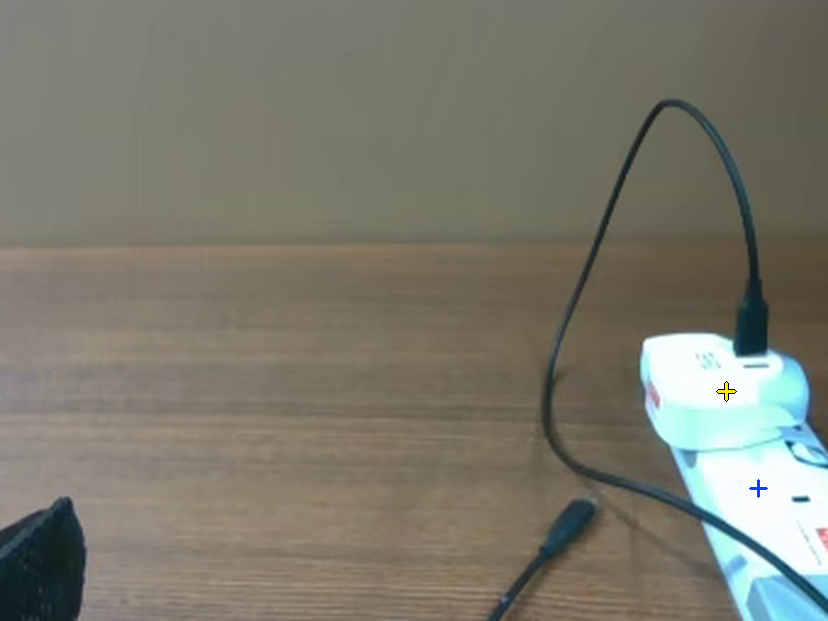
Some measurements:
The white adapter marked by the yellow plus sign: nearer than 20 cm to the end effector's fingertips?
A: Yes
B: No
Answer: B
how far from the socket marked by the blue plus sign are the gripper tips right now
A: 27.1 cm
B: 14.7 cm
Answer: A
